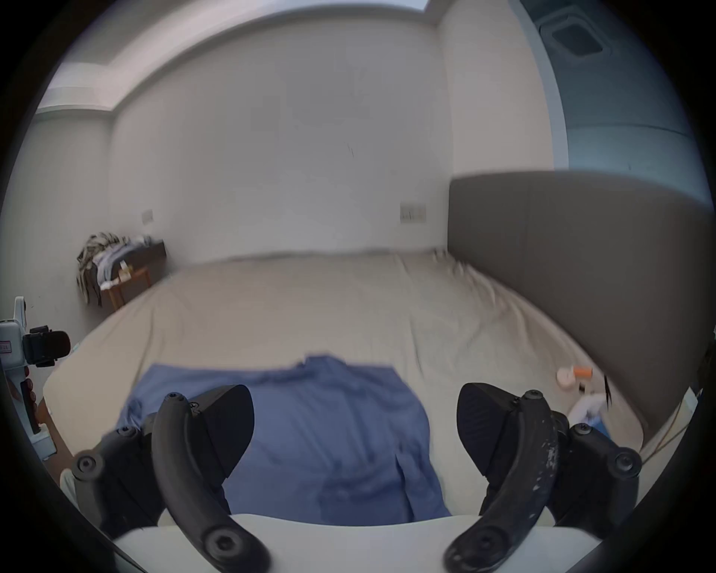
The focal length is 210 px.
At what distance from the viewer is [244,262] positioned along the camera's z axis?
128.8 centimetres

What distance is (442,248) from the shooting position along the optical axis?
55.16 inches

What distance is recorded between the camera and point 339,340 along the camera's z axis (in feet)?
1.815

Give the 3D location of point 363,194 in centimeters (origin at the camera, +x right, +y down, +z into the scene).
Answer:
(3.3, -59.0, 125.9)

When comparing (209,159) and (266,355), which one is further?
(209,159)

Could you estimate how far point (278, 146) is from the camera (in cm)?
110.2

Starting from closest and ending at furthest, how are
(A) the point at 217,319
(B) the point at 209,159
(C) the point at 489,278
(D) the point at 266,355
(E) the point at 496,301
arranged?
(D) the point at 266,355
(A) the point at 217,319
(E) the point at 496,301
(C) the point at 489,278
(B) the point at 209,159

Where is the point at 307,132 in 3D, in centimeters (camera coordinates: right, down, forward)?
(-32.0, -97.2, 108.0)

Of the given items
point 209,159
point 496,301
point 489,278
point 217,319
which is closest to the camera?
point 217,319

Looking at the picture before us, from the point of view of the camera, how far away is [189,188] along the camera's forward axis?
113.8cm

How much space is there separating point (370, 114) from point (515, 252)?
3.796 feet

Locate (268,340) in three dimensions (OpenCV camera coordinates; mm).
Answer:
(-249, 149, 544)

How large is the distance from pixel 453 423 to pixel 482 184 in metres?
1.015

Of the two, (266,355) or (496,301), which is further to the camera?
(496,301)

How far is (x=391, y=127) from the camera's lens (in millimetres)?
1085

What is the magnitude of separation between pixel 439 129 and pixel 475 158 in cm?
37.6

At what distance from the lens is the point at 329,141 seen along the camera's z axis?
3.656 ft

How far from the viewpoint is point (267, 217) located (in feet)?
4.215

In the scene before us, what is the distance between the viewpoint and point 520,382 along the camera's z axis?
35.5cm

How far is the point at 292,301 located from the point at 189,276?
94.1 cm

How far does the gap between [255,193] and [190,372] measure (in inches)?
47.26

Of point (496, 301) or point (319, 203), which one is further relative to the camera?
point (319, 203)

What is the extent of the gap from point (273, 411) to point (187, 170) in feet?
5.707
